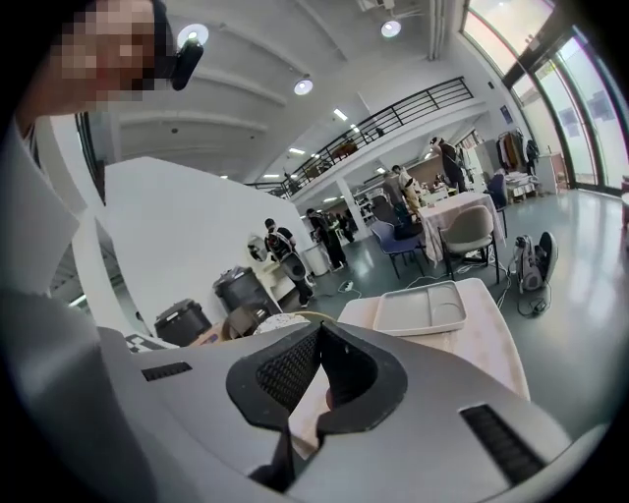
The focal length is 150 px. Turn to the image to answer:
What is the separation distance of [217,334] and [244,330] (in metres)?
0.322

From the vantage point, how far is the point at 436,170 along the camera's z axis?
15.648 ft

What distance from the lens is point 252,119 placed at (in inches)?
152.87

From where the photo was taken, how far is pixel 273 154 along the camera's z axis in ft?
18.009

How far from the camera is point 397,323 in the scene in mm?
459

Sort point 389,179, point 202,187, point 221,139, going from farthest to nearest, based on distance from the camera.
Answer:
point 221,139
point 389,179
point 202,187

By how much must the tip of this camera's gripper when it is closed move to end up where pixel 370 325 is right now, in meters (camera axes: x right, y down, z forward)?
(0.204, 0.239, 0.421)

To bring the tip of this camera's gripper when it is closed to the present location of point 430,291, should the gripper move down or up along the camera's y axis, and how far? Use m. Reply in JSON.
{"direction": "down", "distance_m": 0.105}

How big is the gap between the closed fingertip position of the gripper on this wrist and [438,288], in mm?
606

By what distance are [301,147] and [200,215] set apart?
5.700 metres

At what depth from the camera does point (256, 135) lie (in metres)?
4.547

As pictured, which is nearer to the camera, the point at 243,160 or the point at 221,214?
the point at 221,214

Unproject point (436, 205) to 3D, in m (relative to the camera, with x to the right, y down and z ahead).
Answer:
(1.344, -0.516, 1.407)

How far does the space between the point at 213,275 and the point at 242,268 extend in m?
0.658

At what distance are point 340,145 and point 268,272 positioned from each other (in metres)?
4.809

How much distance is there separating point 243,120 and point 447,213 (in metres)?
6.156

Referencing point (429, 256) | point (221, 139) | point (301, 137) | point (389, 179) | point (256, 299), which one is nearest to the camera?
point (429, 256)

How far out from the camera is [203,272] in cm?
186.5

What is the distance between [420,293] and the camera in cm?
52.3

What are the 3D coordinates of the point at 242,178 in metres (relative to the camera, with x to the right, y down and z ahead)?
(-3.606, -3.394, 6.099)

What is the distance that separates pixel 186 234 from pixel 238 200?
4.169ft

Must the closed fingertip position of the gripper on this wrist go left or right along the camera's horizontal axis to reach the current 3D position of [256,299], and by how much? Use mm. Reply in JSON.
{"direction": "left", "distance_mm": 796}

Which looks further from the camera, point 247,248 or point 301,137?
point 301,137

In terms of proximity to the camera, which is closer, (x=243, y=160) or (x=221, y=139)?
(x=221, y=139)

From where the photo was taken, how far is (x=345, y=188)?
15.686 ft

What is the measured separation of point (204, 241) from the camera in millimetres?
2016

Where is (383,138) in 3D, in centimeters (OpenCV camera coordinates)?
(184.5, -324.3, 347.3)
